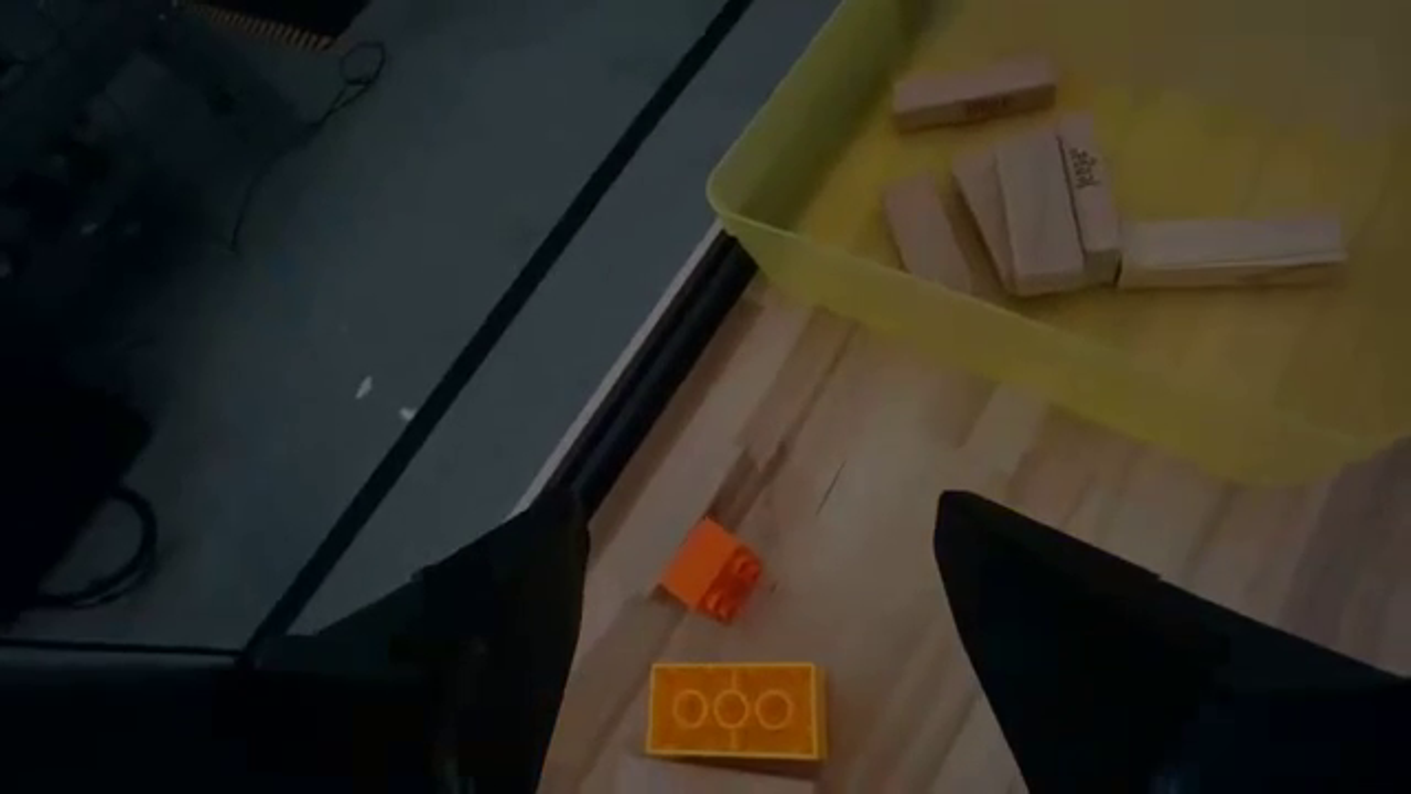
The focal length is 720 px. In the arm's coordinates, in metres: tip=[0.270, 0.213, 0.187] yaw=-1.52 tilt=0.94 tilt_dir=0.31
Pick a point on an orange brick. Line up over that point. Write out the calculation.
Orange brick: at (713, 574)
Going straight down, the gripper lands at: (915, 705)
Gap right in the picture ~ -0.066 m
Gap up in the picture ~ 0.046 m
Picture right, in the arm's axes = (cos(yaw), sin(yaw)) = (cos(-1.52), sin(-1.52)) = (0.051, -0.999)
Picture up, in the arm's axes = (-sin(yaw), cos(yaw)) = (0.999, 0.051)
Move = gap right * picture right + gap up * picture up = -0.066 * (0.051, -0.999) + 0.046 * (0.999, 0.051) = (0.043, 0.068) m
New position = tip + move = (0.270, 0.213) + (0.043, 0.068) = (0.313, 0.281) m
Length of the move = sqrt(0.043**2 + 0.068**2) = 0.080 m
Lined up before the move (within 0.02 m)? 0.080 >= 0.02, so no
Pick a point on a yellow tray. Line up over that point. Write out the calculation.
Yellow tray: at (1246, 95)
Going straight down, the gripper lands at: (915, 705)
Gap right in the picture ~ 0.183 m
Gap up in the picture ~ 0.241 m
Picture right, in the arm's axes = (cos(yaw), sin(yaw)) = (cos(-1.52), sin(-1.52)) = (0.051, -0.999)
Picture up, in the arm's axes = (-sin(yaw), cos(yaw)) = (0.999, 0.051)
Move = gap right * picture right + gap up * picture up = 0.183 * (0.051, -0.999) + 0.241 * (0.999, 0.051) = (0.250, -0.171) m
New position = tip + move = (0.270, 0.213) + (0.250, -0.171) = (0.520, 0.042) m
Length of the move = sqrt(0.250**2 + (-0.171)**2) = 0.303 m
Lined up before the move (within 0.02 m)? 0.303 >= 0.02, so no
